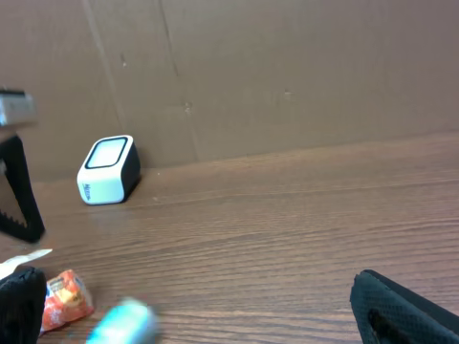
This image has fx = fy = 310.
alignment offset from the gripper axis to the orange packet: left by 5.5 inches, then down by 7.2 inches
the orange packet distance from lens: 12.3 inches
